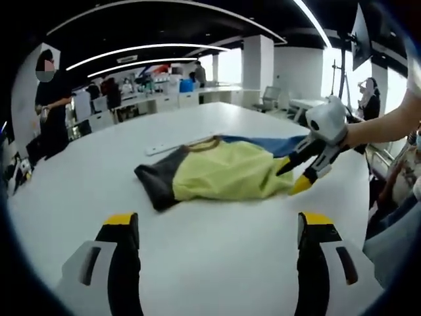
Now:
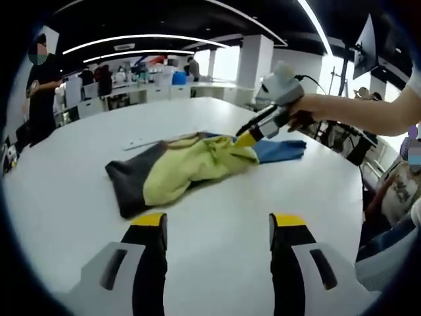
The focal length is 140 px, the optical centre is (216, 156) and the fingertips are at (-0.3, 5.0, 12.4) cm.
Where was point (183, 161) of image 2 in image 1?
[206, 162]
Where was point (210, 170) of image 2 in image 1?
[233, 170]
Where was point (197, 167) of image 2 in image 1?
[221, 167]
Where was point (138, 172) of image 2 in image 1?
[165, 173]
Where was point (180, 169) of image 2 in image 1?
[204, 169]
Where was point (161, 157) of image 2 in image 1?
[185, 159]
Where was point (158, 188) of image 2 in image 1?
[186, 186]
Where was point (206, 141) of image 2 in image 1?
[224, 143]
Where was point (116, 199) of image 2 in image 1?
[148, 197]
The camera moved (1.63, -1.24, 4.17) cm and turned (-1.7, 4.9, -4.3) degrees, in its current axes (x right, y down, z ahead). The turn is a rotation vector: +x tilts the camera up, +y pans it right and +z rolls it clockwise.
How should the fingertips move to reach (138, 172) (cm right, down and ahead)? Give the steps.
Match in image 1: (165, 173)
Lens distortion: too large to triangulate
Depth ≈ 26.2 cm
Right of the camera ≈ -16.6 cm
Down from the camera ≈ 3.4 cm
Offset = (right, down, depth) - fingertips = (-16.6, 3.4, 26.2) - (-0.3, 5.0, 12.4) = (-16.3, -1.6, 13.8) cm
Would closing now pinch that exact spot? no
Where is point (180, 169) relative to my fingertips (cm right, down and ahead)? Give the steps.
Match in image 1: (204, 169)
Lens distortion: too large to triangulate
Depth ≈ 27.7 cm
Right of the camera ≈ -7.3 cm
Down from the camera ≈ 2.7 cm
Offset = (right, down, depth) - fingertips = (-7.3, 2.7, 27.7) - (-0.3, 5.0, 12.4) = (-7.0, -2.3, 15.3) cm
Would closing now pinch that exact spot? no
